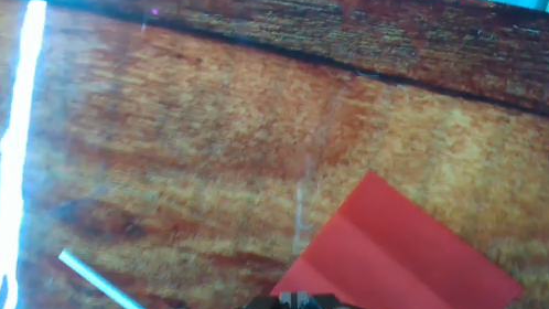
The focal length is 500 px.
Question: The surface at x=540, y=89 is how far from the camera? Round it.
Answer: Around 33 centimeters.

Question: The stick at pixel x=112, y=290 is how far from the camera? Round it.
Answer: Around 41 centimeters.

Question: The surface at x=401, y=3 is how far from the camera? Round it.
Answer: Around 34 centimeters.

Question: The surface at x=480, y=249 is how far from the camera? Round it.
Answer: Around 35 centimeters.

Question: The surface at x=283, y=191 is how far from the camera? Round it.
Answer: Around 37 centimeters.

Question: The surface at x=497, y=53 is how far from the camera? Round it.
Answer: Around 33 centimeters.

